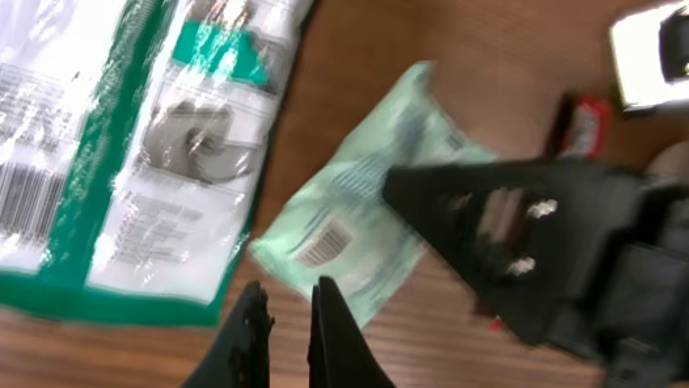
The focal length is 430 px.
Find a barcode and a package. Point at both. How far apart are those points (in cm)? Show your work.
Barcode: pixel (7, 198), depth ≈ 17.4 cm
Package: pixel (76, 223), depth ≈ 18.3 cm
Gap in the image plane ≈ 2.7 cm
Depth gap = 18.3 − 17.4 = 0.9 cm
Total distance = √(gap in the image plane² + depth gap²) = √(2.7² + 0.9²) = 2.8 cm
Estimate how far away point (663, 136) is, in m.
0.282
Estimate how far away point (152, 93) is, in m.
0.182
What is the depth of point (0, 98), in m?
0.168
